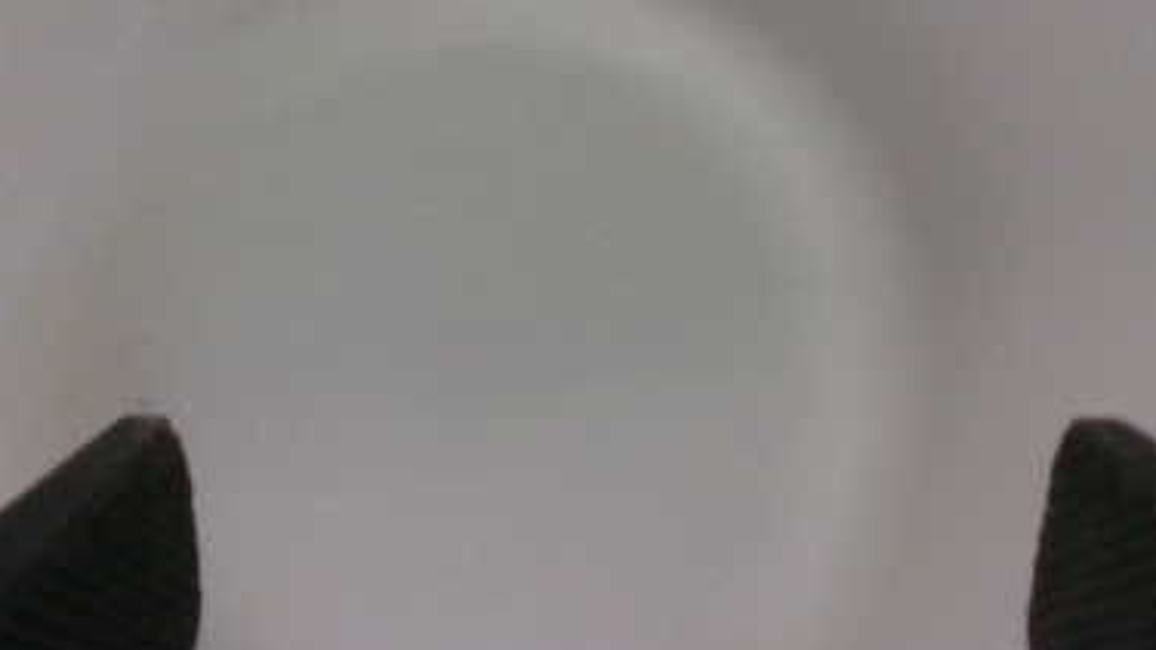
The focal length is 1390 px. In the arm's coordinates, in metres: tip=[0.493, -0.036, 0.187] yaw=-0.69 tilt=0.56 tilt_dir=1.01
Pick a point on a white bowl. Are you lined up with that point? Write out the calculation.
White bowl: pixel (510, 315)
Spot straight below the gripper: (635, 489)
Error right in the picture: about -0.026 m
Error up in the picture: about 0.037 m
Picture right, in the arm's axes = (cos(yaw), sin(yaw)) = (cos(-0.69), sin(-0.69)) = (0.771, -0.637)
Picture up, in the arm's axes = (-sin(yaw), cos(yaw)) = (0.637, 0.771)
Move = error right * picture right + error up * picture up = -0.026 * (0.771, -0.637) + 0.037 * (0.637, 0.771) = (0.004, 0.045) m
Target = tip + move = (0.493, -0.036) + (0.004, 0.045) = (0.497, 0.009) m
Length of the move = sqrt(0.004^2 + 0.045^2) = 0.045 m
Lined up (within 0.02 m)? 0.045 >= 0.02, so no
